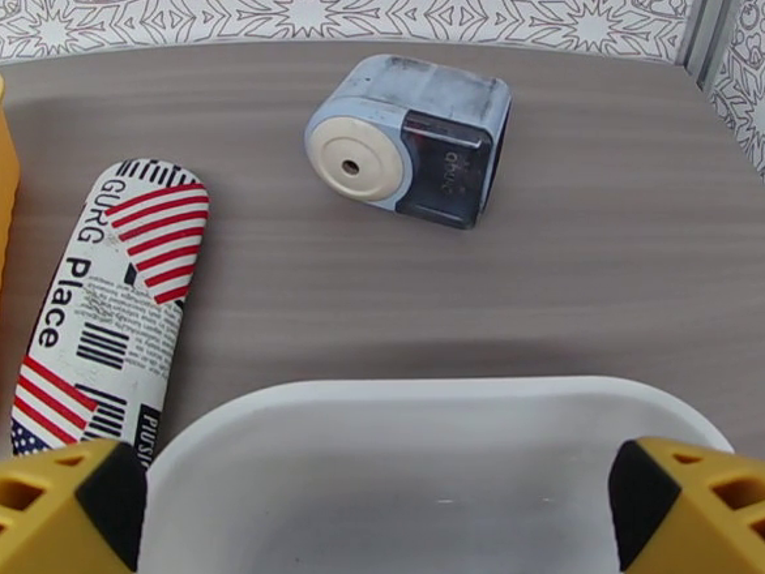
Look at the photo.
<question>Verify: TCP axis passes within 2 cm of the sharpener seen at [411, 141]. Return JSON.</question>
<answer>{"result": true}</answer>
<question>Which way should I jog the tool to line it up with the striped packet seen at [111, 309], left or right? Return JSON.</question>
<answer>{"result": "left"}</answer>
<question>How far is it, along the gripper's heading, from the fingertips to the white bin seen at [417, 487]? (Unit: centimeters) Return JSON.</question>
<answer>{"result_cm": 4.6}</answer>
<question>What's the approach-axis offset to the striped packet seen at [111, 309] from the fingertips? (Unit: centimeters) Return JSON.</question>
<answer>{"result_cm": 9.0}</answer>
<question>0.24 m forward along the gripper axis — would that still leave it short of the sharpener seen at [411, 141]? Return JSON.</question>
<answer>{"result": false}</answer>
